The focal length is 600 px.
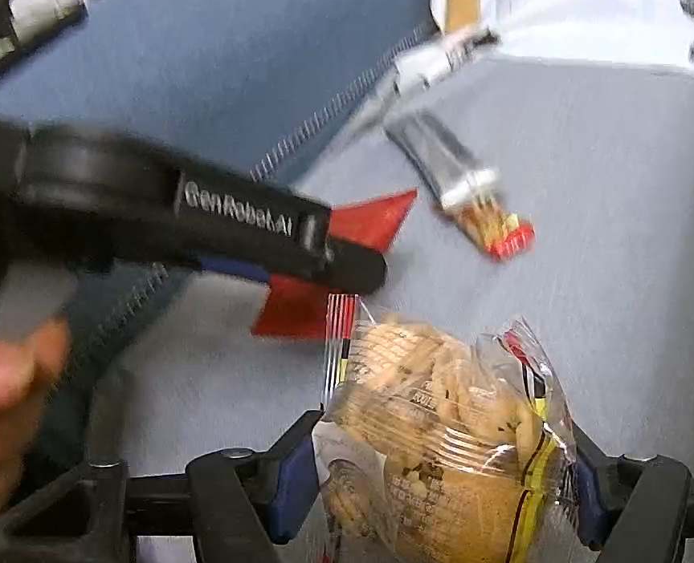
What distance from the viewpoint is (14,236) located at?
147 mm

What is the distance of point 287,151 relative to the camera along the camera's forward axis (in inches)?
15.48

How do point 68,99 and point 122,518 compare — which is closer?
point 122,518

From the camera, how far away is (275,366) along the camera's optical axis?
28.2 centimetres

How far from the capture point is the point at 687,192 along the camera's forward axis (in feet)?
0.988

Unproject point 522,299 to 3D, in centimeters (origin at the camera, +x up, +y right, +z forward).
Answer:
(-0.9, 8.3, 27.6)

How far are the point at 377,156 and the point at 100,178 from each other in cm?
30.7

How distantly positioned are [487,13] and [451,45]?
0.077 meters

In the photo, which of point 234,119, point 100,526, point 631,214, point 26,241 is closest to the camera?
point 100,526

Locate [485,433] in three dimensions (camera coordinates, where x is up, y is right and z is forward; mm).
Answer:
(-28, 25, 107)

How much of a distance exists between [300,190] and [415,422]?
0.304 metres

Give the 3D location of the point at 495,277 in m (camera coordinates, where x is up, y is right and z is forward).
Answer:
(0.002, 0.074, 0.293)

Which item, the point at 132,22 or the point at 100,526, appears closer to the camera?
the point at 100,526

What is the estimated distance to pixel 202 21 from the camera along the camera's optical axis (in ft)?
1.080

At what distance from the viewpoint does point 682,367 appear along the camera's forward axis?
0.221 m

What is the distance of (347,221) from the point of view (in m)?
0.260

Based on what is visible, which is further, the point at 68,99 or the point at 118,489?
the point at 68,99

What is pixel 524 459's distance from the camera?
104 millimetres

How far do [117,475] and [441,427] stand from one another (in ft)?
0.192

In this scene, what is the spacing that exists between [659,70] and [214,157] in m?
0.341

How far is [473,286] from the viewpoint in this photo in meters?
0.292

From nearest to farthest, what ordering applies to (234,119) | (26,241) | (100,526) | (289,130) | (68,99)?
(100,526) < (26,241) < (68,99) < (234,119) < (289,130)

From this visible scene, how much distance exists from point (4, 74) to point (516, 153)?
31.3 centimetres
